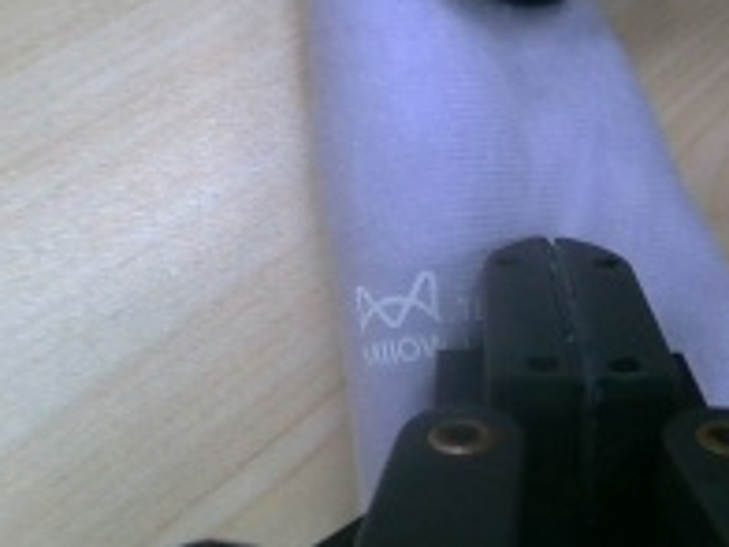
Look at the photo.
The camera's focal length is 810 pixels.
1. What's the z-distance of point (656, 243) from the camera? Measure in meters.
0.098 meters
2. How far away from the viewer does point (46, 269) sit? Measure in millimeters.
120 millimeters
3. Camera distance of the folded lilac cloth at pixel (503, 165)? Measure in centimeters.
9.3 centimeters
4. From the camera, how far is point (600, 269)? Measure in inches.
3.4 inches
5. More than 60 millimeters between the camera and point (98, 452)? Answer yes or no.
yes
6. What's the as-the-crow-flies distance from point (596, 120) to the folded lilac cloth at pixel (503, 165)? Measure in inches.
0.6 inches
